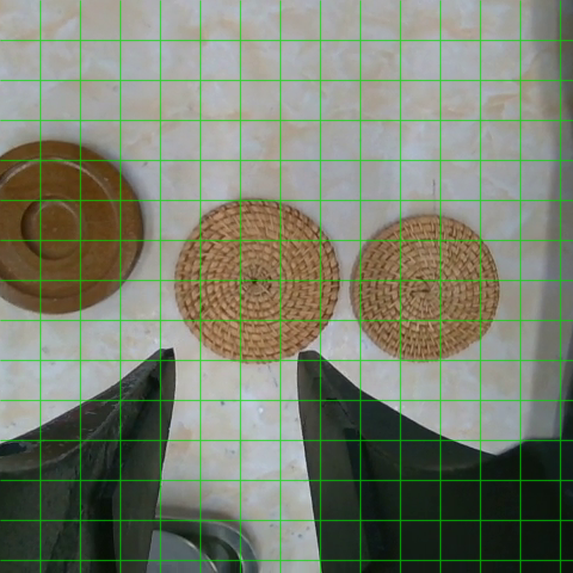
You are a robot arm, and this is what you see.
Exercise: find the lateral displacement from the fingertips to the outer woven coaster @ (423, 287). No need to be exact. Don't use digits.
right by twelve centimetres

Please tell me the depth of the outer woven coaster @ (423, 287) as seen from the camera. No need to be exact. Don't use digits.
thirty-one centimetres

